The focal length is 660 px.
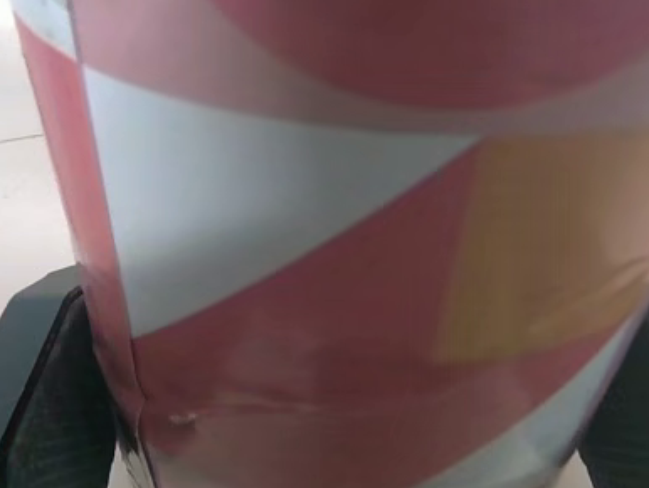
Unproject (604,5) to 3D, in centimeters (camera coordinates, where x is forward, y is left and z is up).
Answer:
(4.8, -2.0, 1.7)

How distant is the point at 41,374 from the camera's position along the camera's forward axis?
0.195 ft

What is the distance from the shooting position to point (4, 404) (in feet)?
0.187

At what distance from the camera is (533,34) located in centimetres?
4.7

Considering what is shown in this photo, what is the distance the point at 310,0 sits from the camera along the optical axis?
45mm

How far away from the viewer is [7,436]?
5.4 centimetres

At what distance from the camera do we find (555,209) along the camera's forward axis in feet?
0.180

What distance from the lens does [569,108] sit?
0.167 ft

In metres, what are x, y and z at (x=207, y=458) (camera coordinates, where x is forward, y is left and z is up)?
(0.060, 0.011, -0.020)

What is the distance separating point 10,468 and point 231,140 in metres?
0.033

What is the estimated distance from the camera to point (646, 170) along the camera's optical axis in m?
0.058

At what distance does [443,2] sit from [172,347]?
3.4cm

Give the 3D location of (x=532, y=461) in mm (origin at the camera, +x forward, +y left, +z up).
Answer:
(65, -20, -21)

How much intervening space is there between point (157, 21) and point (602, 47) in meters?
0.033

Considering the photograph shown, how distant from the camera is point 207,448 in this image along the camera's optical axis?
0.195ft

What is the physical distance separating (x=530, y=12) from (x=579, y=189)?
0.016 metres

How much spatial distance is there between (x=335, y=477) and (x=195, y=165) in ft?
0.097
